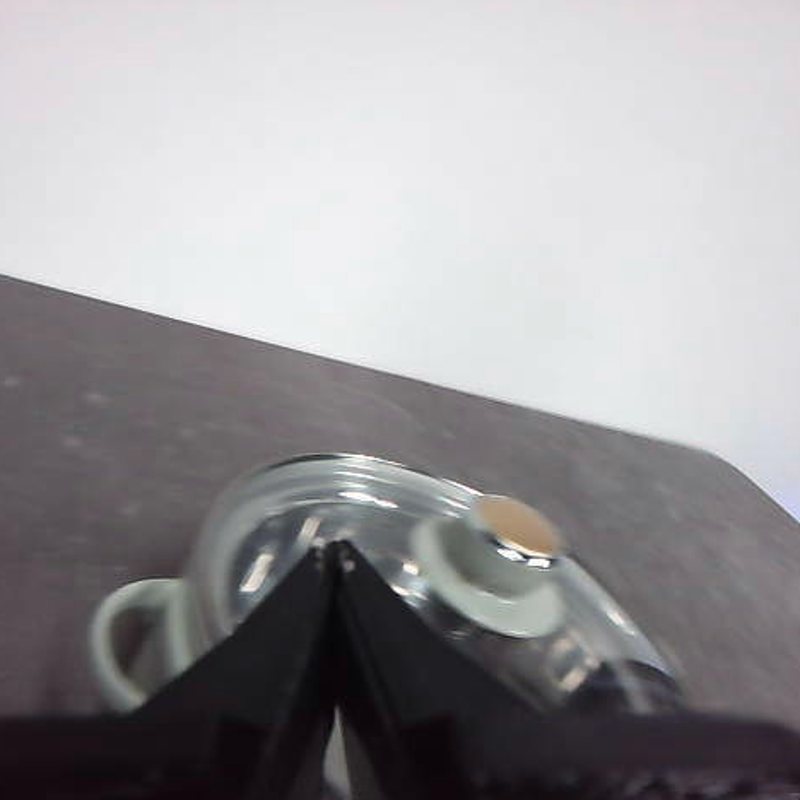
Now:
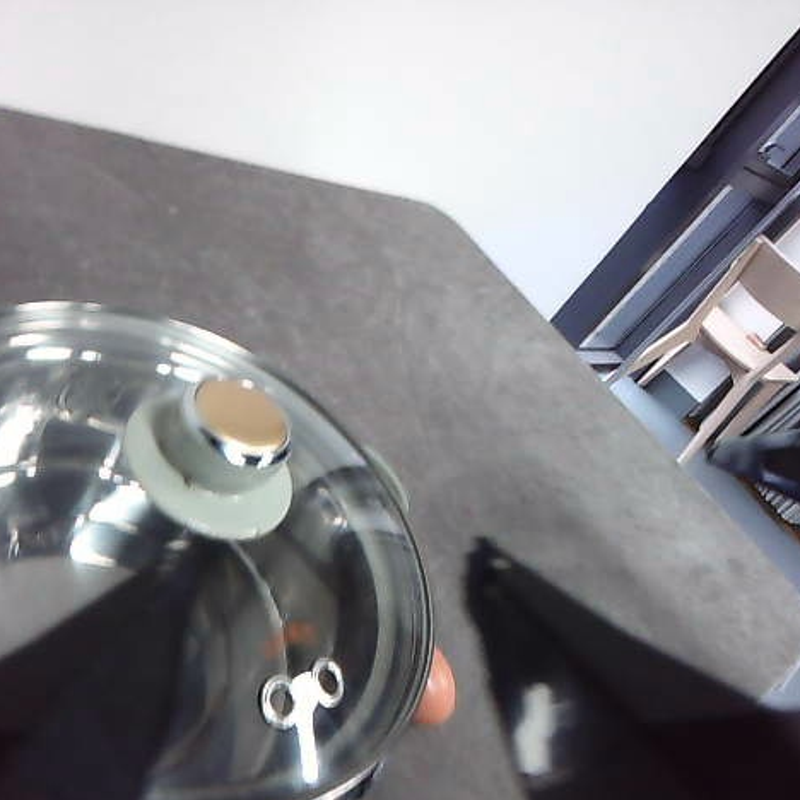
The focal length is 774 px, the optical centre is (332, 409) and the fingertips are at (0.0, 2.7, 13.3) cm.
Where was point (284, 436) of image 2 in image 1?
[554, 552]
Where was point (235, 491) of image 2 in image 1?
[508, 594]
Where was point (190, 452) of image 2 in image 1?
[473, 551]
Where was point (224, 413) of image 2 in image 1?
[504, 521]
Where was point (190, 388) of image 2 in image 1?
[477, 501]
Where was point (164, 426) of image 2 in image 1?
[451, 535]
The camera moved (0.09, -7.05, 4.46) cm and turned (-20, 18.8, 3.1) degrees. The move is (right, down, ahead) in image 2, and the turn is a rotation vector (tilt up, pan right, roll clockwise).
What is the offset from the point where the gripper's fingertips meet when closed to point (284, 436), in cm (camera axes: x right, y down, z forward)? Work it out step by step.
Same point in image 1: (554, 552)
Lens distortion: small
Corrected for the turn = (554, 552) rotated by (20, -18.8, -3.1) degrees = (292, 271)
Shift in y = 271 - 436 = -165 px
Pixels from centre = 271 - 409 = -138 px
Depth = (focal length * move down - pixels from centre * move ahead) / shift = (774 * (-7.05) - (-138) * 4.46) / (-165) = (-5456.7 - (-615.48)) / (-165) = -4841.22 / (-165) = 29.3 cm
Right of the camera = (x - centre x) * depth / focal length = (284 - 332) * 29.3 / 774 = -1.8 cm
Down from the camera = (y - centre y) * depth / focal length = (436 - 409) * 29.3 / 774 = 1.0 cm
Offset = (right, down, depth) - fingertips = (-1.8, 1.0, 29.3) - (0.0, 2.7, 13.3) = (-1.8, -1.7, 16.0) cm
Would closing now pinch that exact spot? no
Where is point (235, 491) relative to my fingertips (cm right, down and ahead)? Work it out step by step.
Same point in image 1: (508, 594)
Lens distortion: small
Corrected for the turn = (508, 594) rotated by (20, -18.8, -3.1) degrees = (250, 314)
Shift in y = 314 - 491 = -177 px
Pixels from centre = 314 - 409 = -95 px
Depth = (focal length * move down - pixels from centre * move ahead) / shift = (774 * (-7.05) - (-95) * 4.46) / (-177) = (-5456.7 - (-423.7)) / (-177) = -5033 / (-177) = 28.4 cm
Right of the camera = (x - centre x) * depth / focal length = (235 - 332) * 28.4 / 774 = -3.6 cm
Down from the camera = (y - centre y) * depth / focal length = (491 - 409) * 28.4 / 774 = 3.0 cm
Offset = (right, down, depth) - fingertips = (-3.6, 3.0, 28.4) - (0.0, 2.7, 13.3) = (-3.6, 0.3, 15.1) cm
Would closing now pinch that exact spot? no
